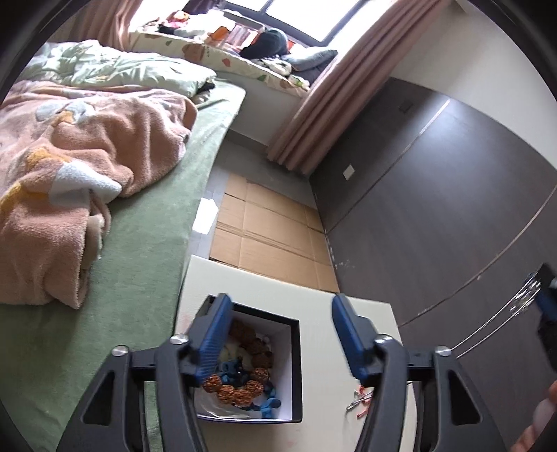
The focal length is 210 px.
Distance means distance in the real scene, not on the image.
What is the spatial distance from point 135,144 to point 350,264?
41.86 inches

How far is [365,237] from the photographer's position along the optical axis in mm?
1052

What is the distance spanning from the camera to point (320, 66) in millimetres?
1284

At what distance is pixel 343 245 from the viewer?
1186 millimetres

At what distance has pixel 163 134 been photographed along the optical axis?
0.302m

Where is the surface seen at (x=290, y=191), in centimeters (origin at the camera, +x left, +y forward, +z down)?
(-7.6, 151.2, -36.3)

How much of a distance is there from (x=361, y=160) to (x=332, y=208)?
379 millimetres

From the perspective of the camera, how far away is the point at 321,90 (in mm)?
1156

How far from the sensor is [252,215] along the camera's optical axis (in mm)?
1125

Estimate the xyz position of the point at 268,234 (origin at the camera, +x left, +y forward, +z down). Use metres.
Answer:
(0.061, 1.088, -0.035)

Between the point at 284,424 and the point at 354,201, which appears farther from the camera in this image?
the point at 354,201

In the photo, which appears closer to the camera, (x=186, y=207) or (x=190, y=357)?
(x=190, y=357)

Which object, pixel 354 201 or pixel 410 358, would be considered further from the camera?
pixel 354 201

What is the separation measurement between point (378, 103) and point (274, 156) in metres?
0.907

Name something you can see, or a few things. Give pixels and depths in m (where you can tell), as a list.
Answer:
- brown beaded bracelet (251, 382)
- dark box (296, 365): 0.191 m
- pink blanket (70, 181)
- pale table (327, 334): 0.308 m
- chain (526, 292)

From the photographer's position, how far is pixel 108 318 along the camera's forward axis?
0.520 ft

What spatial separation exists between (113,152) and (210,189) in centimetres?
87.0

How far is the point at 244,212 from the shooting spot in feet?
3.621
